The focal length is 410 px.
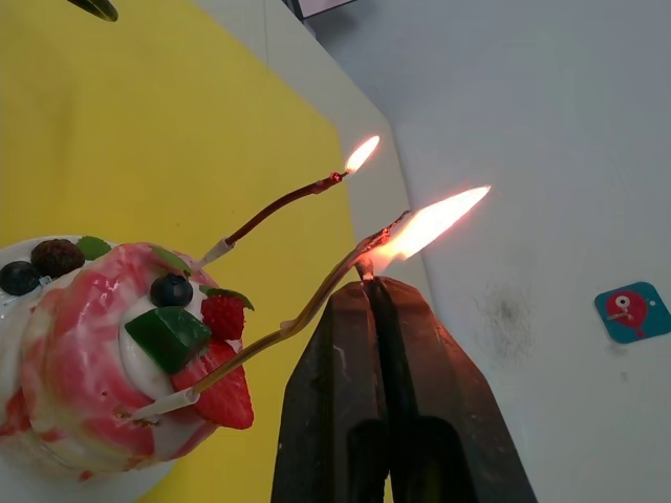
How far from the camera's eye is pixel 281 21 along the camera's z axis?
0.589 metres

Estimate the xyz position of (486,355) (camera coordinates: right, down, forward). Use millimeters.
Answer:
(229, 164, 615)

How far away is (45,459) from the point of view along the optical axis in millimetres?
146

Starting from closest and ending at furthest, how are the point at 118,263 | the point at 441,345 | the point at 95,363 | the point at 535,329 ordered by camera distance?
the point at 441,345 < the point at 95,363 < the point at 118,263 < the point at 535,329

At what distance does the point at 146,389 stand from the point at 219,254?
2.34 inches

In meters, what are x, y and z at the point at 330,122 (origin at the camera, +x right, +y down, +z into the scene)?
(-0.007, -0.171, 0.556)

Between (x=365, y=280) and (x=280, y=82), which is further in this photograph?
(x=280, y=82)

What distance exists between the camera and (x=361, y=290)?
86 millimetres

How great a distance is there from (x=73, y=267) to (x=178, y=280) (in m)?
0.063

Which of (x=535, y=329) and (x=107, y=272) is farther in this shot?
(x=535, y=329)

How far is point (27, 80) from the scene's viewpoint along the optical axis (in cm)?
21.8

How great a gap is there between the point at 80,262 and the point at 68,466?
0.084 m

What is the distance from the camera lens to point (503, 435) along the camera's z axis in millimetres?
60

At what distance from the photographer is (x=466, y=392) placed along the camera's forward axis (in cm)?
6.3

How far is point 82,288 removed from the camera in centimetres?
14.2

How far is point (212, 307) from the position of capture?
0.159 m

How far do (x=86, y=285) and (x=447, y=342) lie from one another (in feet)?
0.425

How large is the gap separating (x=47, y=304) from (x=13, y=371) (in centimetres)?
2.5

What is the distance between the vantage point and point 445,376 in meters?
0.064

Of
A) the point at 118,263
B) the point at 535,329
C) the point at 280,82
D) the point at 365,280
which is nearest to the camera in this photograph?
the point at 365,280

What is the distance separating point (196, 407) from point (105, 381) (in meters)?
0.030

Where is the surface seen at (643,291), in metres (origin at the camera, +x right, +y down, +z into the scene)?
(0.410, 0.059, 0.537)

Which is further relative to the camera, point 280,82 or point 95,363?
point 280,82
